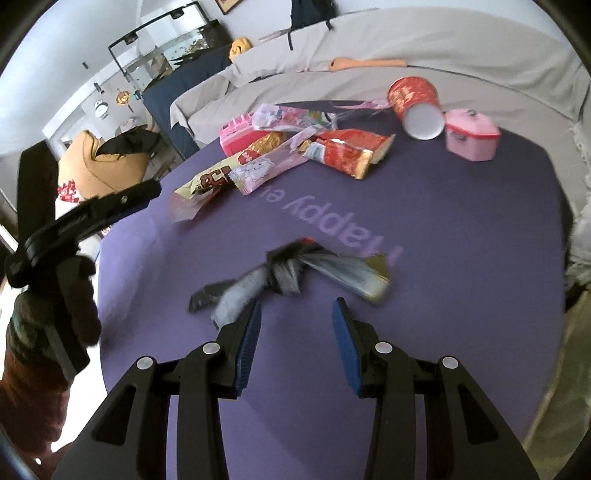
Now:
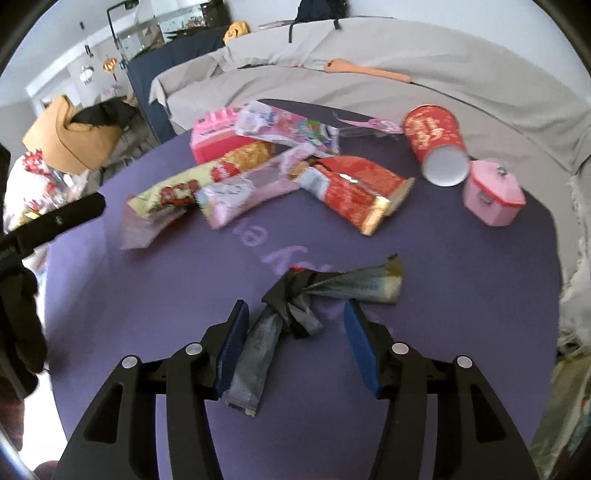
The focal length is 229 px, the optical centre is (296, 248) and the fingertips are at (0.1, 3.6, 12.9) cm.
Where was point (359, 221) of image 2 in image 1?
[351, 170]
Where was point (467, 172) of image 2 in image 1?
[444, 123]
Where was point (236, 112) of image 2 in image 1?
[252, 115]
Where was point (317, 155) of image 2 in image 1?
[317, 134]
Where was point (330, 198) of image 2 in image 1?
[328, 159]
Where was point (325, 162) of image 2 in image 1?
[322, 135]
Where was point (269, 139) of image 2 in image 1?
[279, 129]
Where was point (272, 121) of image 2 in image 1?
[280, 116]
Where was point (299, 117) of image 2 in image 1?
[302, 110]
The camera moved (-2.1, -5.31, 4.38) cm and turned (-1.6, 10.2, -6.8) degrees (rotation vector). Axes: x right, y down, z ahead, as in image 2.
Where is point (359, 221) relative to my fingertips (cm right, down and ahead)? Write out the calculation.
In image 1: (351, 170)
Lens distortion: too large to triangulate
Estimated depth ≈ 15.7 cm
Right of the camera ≈ 4.5 cm
Down from the camera ≈ -1.9 cm
From the fingertips = (right, down, depth) - fingertips = (4.5, -1.9, 15.7) - (0.1, 3.6, 12.9) = (4.4, -5.5, 2.8) cm
Between the fingers? no
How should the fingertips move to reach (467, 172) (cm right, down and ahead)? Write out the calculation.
In image 1: (444, 123)
Lens distortion: large, but it has little effect on this depth
With the camera's turn undone = (444, 123) rotated by (1.6, -10.2, 6.8) degrees = (406, 142)
Shift in x = 406 - 467 = -61 px
Pixels from centre = 406 - 296 = 110 px
Depth = (focal length · move right - pixels from centre · move ahead) / shift = (229 · (-2.1) - 110 · 4.38) / (-61) = (-480.9 - 481.8) / (-61) = -962.7 / (-61) = 15.8 cm
Right of the camera ≈ 15.7 cm
Down from the camera ≈ -6.9 cm
From the fingertips = (right, down, depth) - fingertips = (15.7, -6.9, 15.8) - (0.1, 3.6, 12.9) = (15.6, -10.5, 2.9) cm
Between the fingers? no
